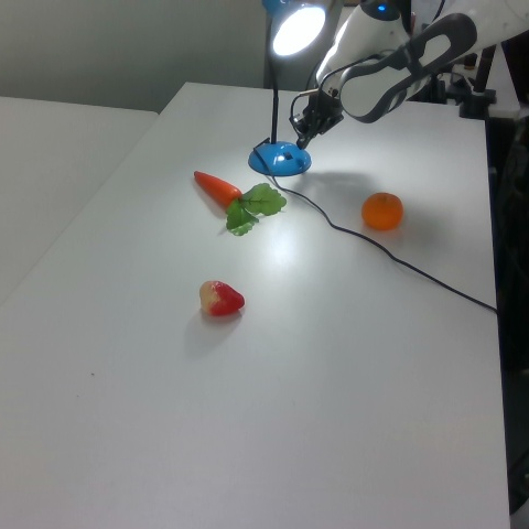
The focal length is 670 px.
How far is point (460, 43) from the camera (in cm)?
98.8
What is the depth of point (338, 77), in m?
1.232
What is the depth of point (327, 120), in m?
1.364
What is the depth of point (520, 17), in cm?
94.9
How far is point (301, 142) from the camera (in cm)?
142.4
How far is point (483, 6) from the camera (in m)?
0.964
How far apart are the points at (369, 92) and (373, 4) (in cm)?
17.1
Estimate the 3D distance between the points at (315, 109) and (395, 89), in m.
0.251
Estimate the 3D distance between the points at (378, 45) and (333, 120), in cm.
24.7
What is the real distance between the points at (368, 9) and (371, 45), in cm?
6.0
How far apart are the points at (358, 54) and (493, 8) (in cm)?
26.0
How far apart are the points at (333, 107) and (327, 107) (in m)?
0.010
